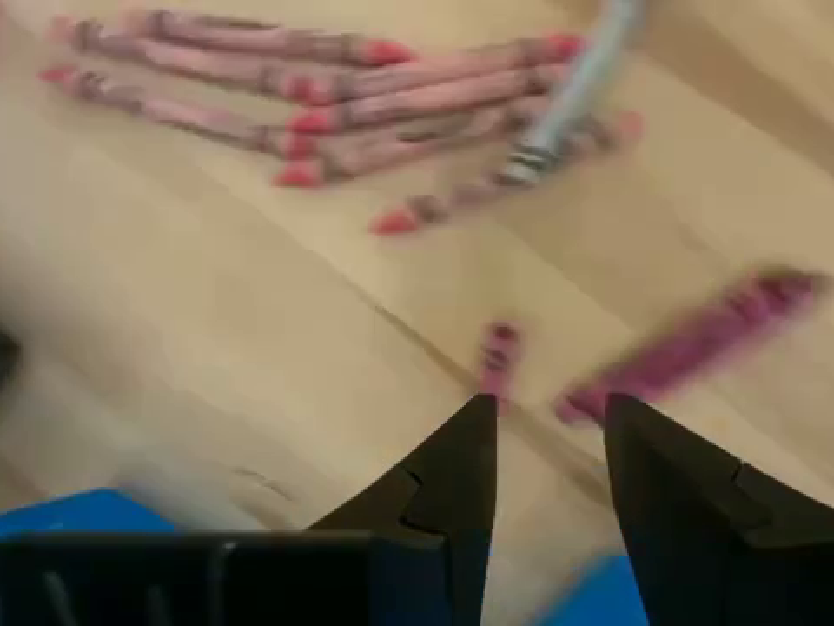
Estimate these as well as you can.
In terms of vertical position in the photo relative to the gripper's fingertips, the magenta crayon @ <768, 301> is further up.
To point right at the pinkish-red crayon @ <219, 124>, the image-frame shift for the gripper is up.
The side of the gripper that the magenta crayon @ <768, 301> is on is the right.
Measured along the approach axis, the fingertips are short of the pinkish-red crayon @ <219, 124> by 4.1 inches.
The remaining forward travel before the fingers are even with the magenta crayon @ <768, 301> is 3.2 inches.
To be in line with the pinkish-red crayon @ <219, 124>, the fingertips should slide 4.2 inches to the left.
